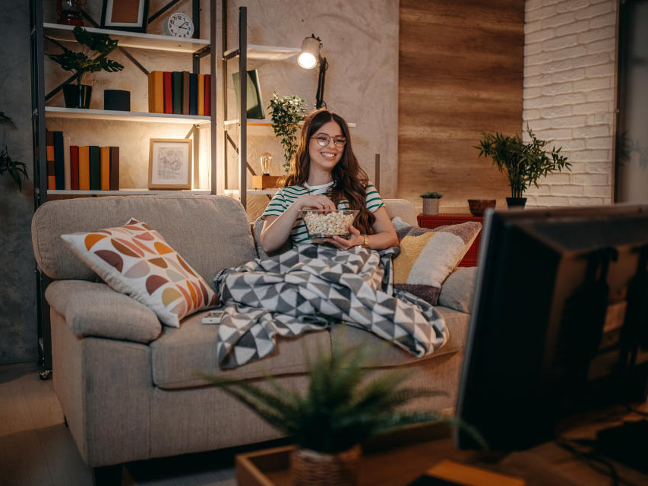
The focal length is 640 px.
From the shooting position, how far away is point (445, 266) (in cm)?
243

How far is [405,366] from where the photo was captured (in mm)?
2189

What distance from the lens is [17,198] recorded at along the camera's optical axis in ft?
10.8

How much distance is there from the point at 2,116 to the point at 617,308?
9.96 feet

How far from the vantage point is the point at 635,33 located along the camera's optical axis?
12.7ft

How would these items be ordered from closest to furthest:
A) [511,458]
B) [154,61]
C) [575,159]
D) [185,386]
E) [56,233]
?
[511,458] < [185,386] < [56,233] < [154,61] < [575,159]

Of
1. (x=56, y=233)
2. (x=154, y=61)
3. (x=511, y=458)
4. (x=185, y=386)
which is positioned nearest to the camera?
(x=511, y=458)

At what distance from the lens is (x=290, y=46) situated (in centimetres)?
381

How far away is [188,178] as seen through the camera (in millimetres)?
3411

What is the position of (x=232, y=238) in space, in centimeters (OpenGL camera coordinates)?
(-37, 2, -257)

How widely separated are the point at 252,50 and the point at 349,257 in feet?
5.51

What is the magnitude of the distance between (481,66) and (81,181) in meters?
2.82

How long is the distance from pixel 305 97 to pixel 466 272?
187 centimetres

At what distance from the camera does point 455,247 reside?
2.45m

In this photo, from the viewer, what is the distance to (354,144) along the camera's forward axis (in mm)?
4040

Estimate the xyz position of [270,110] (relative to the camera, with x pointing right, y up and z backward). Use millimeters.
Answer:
(-318, 794, -3811)

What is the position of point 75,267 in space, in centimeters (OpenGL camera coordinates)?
(-88, -9, -227)

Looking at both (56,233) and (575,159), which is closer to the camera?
(56,233)

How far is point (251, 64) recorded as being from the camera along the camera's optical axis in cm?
376

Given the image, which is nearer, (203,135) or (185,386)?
(185,386)

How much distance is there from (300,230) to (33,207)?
1.58m

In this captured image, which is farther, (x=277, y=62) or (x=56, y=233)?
(x=277, y=62)

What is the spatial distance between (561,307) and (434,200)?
3.10m
